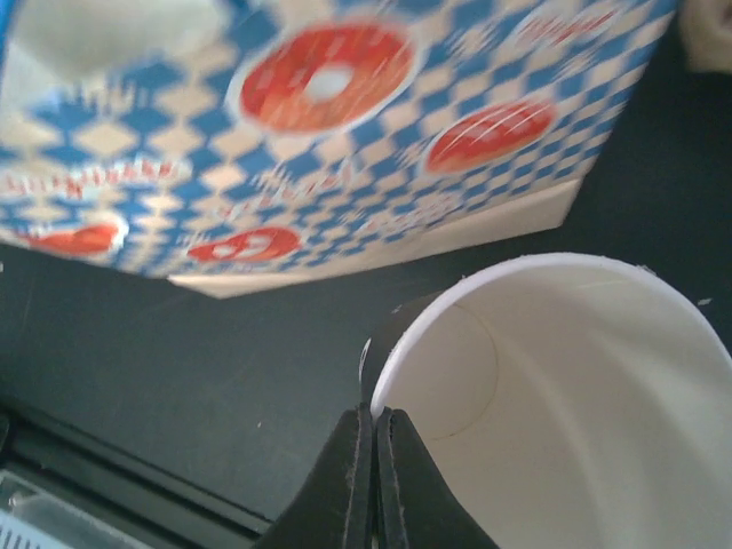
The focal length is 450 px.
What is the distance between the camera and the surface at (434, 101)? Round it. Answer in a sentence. The camera's distance to the surface at (434, 101) comes out to 14cm.
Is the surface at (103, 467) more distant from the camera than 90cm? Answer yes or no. No.
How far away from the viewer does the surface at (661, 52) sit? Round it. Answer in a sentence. In this image, the depth of the surface at (661, 52) is roughly 33cm.
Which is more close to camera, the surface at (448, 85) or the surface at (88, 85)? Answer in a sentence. Comparing how far the surface at (448, 85) and the surface at (88, 85) are from the camera, the nearer is the surface at (88, 85).
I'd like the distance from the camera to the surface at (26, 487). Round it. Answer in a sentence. Along the camera's viewing axis, the surface at (26, 487) is 40cm out.
